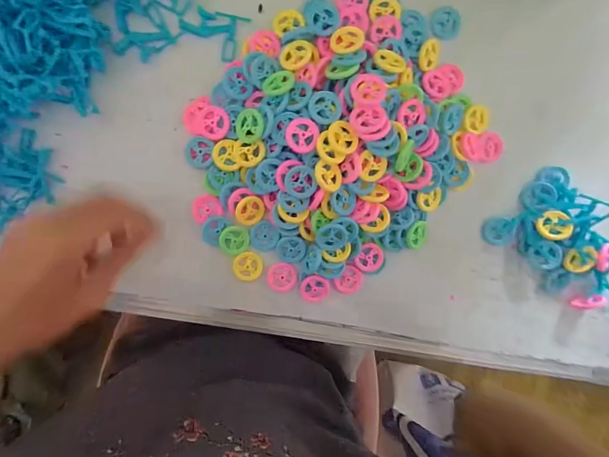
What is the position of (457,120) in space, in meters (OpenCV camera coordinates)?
(0.148, -0.105, 0.348)

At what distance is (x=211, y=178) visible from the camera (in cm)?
31.9

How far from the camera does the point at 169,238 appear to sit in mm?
456

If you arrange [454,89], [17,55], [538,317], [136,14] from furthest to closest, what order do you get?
1. [538,317]
2. [454,89]
3. [136,14]
4. [17,55]

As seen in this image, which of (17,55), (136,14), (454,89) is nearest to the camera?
(17,55)

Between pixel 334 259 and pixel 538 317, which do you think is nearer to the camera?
pixel 334 259

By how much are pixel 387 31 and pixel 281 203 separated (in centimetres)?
19.3

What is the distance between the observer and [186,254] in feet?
1.54

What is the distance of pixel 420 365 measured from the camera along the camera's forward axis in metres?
0.85

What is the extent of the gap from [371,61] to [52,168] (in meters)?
0.30

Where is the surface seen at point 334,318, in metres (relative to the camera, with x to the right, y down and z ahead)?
(0.040, 0.125, 0.485)

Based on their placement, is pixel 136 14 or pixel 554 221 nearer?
pixel 136 14

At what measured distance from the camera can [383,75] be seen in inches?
12.29

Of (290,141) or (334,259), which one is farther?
(334,259)

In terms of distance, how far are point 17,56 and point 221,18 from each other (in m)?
0.17

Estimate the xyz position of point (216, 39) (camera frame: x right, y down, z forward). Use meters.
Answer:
(-0.082, -0.176, 0.313)

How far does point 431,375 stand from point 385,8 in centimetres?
75.7

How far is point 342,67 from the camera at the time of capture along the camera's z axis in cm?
30.8

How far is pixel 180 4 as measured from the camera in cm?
30.2

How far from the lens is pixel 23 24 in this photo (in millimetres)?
249

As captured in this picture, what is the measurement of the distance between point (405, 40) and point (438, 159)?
11.9 centimetres

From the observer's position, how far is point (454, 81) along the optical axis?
354 millimetres

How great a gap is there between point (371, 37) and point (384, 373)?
0.71 meters
